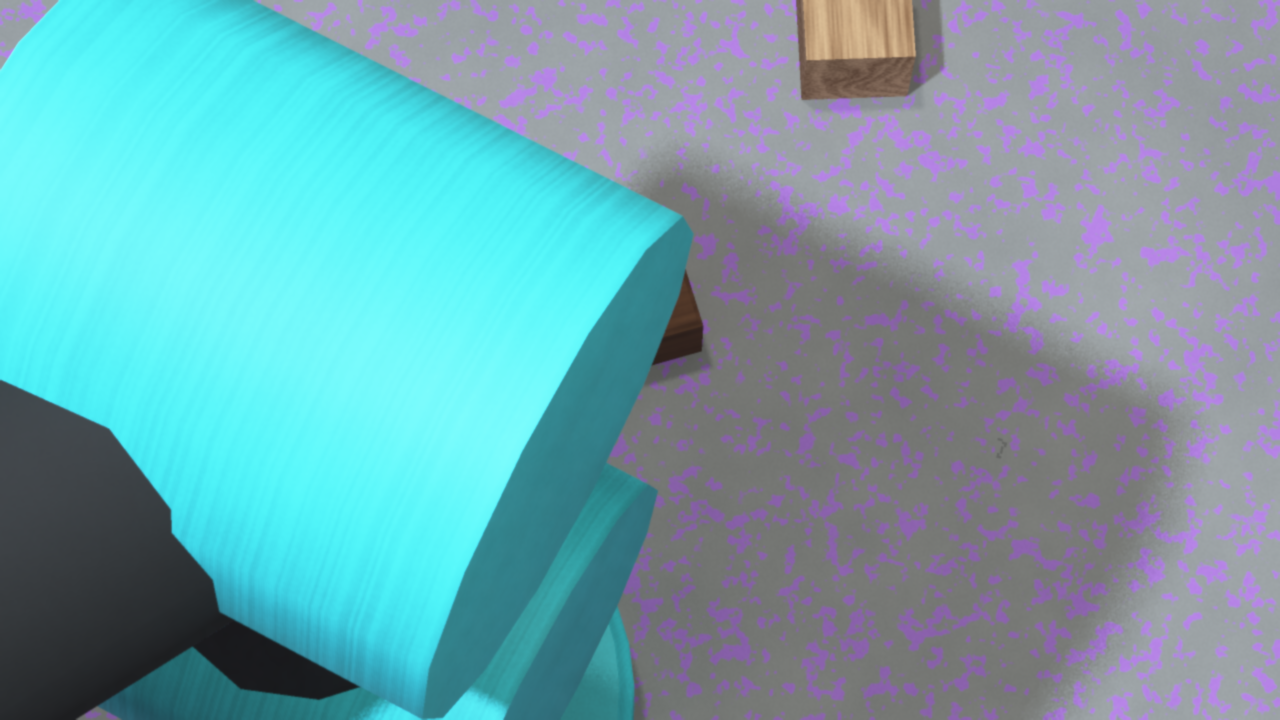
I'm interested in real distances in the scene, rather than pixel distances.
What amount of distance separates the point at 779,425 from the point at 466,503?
39.0 centimetres

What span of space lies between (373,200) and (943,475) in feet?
1.293

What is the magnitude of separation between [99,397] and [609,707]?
0.334 metres

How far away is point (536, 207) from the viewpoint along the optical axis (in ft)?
1.797

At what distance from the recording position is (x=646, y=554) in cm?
90.2

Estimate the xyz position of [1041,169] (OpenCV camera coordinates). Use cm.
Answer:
(11.6, -5.5, 93.4)

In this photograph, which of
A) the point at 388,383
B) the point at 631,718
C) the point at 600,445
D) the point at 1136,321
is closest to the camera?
the point at 388,383

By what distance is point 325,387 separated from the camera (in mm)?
532

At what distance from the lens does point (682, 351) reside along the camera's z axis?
0.911 meters

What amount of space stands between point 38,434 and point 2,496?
0.012 m

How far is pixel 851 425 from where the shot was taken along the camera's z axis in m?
0.912

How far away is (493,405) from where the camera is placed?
52.8 centimetres

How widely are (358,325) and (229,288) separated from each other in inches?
0.88

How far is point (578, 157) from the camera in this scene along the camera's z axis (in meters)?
0.936

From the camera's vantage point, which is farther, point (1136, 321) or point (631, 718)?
point (1136, 321)

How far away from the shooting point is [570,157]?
936 mm

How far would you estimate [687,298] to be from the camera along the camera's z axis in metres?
0.894

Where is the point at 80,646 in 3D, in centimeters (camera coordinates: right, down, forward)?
(-9.6, 4.9, 55.6)

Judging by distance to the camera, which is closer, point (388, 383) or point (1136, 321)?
point (388, 383)

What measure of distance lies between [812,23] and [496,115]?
3.83 inches

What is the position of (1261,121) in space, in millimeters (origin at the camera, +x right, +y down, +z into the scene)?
(181, -69, 938)

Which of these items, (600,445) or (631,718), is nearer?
(600,445)

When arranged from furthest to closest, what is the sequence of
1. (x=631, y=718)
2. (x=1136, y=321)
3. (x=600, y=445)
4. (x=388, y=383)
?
(x=1136, y=321)
(x=631, y=718)
(x=600, y=445)
(x=388, y=383)
